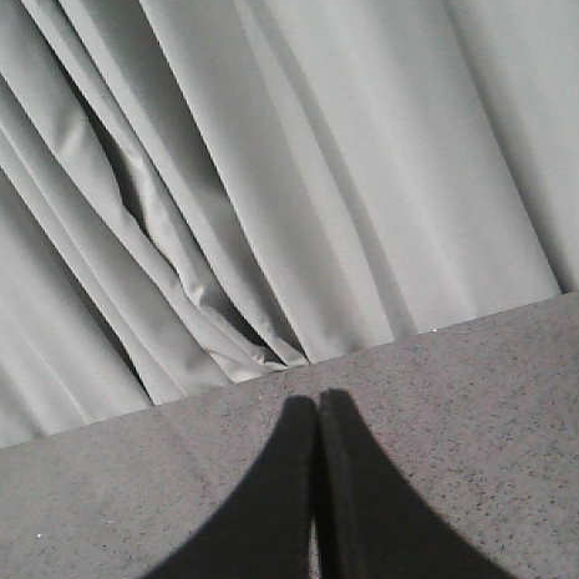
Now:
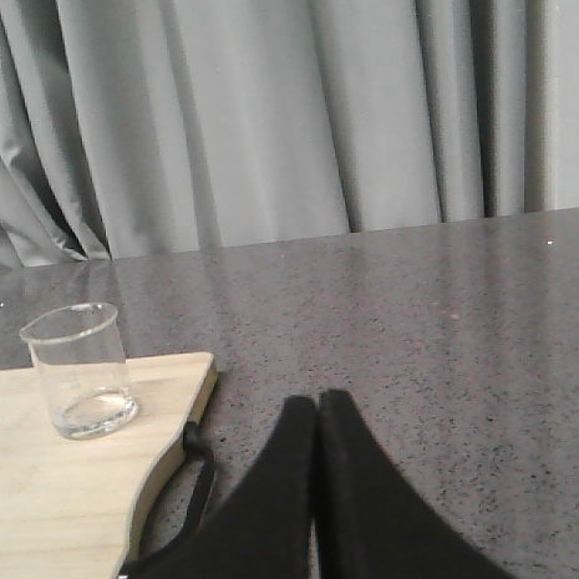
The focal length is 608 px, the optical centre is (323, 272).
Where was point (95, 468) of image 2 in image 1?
out of view
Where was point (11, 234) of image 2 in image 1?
[214, 355]
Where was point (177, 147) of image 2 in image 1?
[349, 243]
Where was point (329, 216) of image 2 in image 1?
[532, 278]
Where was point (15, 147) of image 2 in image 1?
[200, 287]
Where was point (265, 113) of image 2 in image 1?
[438, 192]
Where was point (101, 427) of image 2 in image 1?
out of view
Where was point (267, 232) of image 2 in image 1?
[463, 309]
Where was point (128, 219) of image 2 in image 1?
[318, 324]
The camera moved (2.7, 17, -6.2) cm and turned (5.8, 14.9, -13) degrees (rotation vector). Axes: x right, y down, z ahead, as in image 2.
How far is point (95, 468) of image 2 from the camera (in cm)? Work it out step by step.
Match in image 1: out of view, so can't triangulate
Estimated depth ≈ 30.2 cm
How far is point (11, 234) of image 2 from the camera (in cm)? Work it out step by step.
Match in image 1: (214, 355)
Lens distortion: small
Without the rotation = (214, 355) rotated by (-5.8, -14.9, 13) degrees = (10, 380)
Shift in y = 380 - 234 = 146 px
Pixels from centre = 380 - 272 = 108 px
Depth = (focal length · move down - pixels from centre · move ahead) / shift = (608 · 17 - 108 · (-6.2)) / 146 = (10336 - (-669.6)) / 146 = 11005.6 / 146 = 75.4 cm
